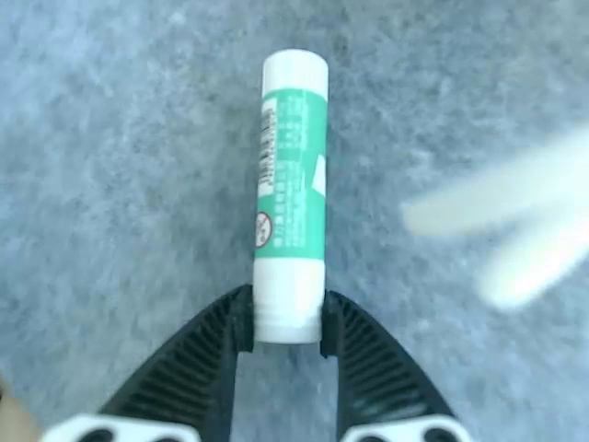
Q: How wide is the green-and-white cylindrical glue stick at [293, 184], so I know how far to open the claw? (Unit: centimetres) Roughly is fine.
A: 2 centimetres.
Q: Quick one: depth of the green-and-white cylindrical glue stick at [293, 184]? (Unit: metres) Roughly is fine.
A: 0.11 metres.
